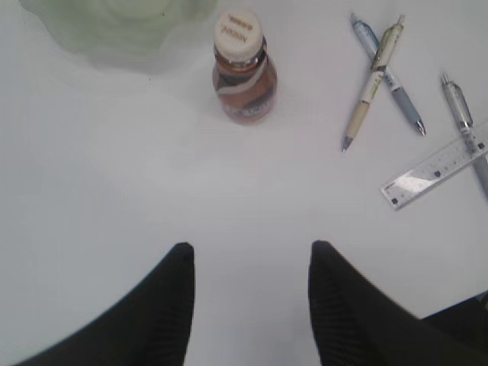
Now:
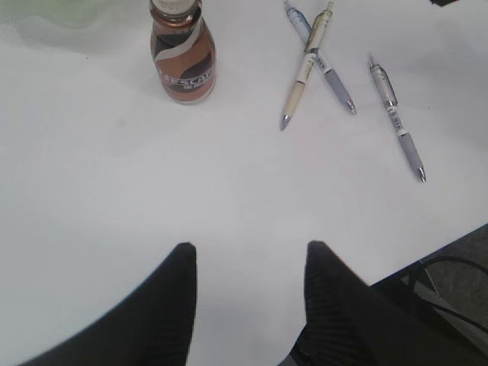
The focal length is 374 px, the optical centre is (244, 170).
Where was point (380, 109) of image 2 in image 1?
[452, 129]
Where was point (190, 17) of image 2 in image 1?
[254, 60]
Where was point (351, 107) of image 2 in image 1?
[420, 128]
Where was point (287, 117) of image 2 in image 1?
[348, 138]
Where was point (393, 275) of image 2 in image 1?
[457, 307]
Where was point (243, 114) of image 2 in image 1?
[303, 135]
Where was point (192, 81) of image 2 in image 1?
[253, 110]
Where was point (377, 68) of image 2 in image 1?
[450, 85]
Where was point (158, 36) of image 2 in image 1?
[220, 74]
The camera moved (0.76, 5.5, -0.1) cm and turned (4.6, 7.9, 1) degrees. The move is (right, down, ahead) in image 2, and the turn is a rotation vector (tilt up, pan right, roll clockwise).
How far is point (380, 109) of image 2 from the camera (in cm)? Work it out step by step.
In image 1: (452, 129)
Lens distortion: small
With the camera's turn undone = (452, 129) rotated by (-4.6, -7.9, -1) degrees = (388, 158)
Parallax in y = 158 - 109 = 49 px
Pixels from centre = 158 - 170 = -12 px
Depth = (focal length * move down - pixels from centre * move ahead) / parallax = (374 * 5.5 - (-12) * (-0.1)) / 49 = (2057 - 1.2) / 49 = 2055.8 / 49 = 42.0 cm
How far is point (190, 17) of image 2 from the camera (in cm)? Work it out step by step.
In image 1: (254, 60)
Lens distortion: small
With the camera's turn undone = (254, 60) rotated by (-4.6, -7.9, -1) degrees = (201, 92)
Parallax in y = 92 - 17 = 75 px
Pixels from centre = 92 - 170 = -78 px
Depth = (focal length * move down - pixels from centre * move ahead) / parallax = (374 * 5.5 - (-78) * (-0.1)) / 75 = (2057 - 7.8) / 75 = 2049.2 / 75 = 27.3 cm
